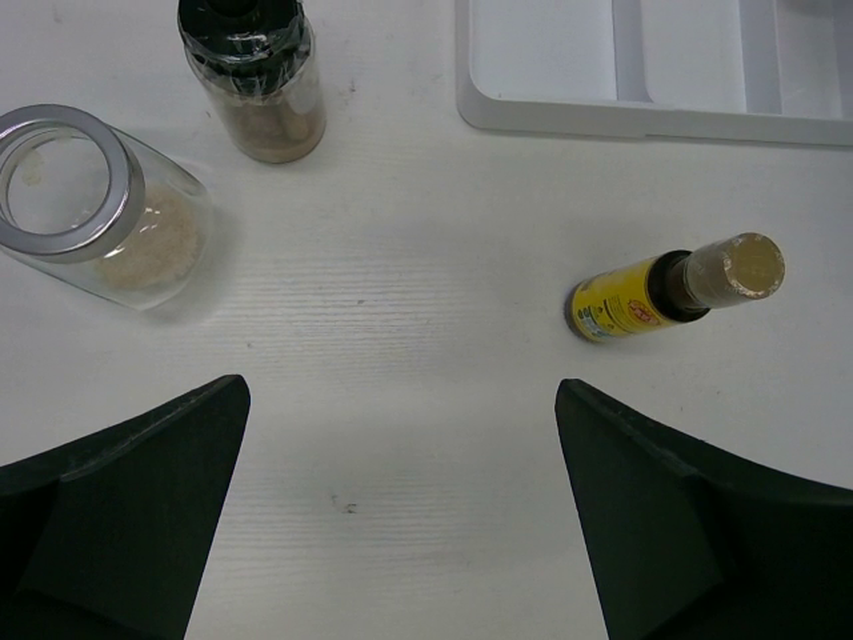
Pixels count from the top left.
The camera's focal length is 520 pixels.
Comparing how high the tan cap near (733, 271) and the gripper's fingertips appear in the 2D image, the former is higher.
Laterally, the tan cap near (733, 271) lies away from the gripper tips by 12.9 cm to the right.
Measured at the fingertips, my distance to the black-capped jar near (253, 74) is 17.7 cm.
